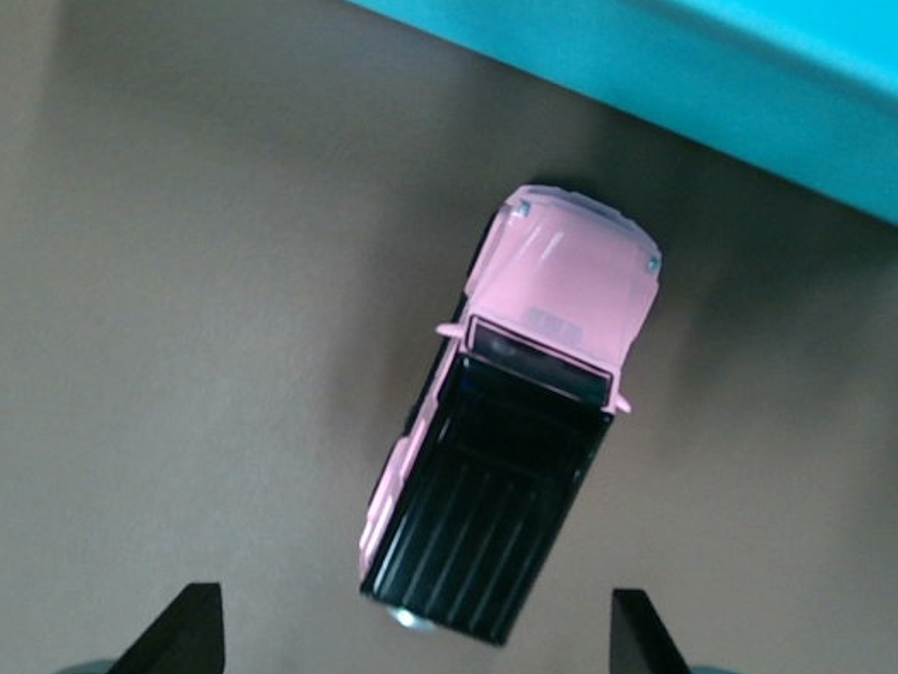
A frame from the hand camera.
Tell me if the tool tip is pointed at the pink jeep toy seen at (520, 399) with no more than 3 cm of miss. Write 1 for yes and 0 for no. 0
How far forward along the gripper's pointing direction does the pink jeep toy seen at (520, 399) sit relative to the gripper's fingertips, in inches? About 0.3 in.
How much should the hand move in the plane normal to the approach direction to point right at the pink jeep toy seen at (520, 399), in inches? Right by 1.0 in, up by 1.9 in.
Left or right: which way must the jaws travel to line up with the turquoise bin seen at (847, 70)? Right.
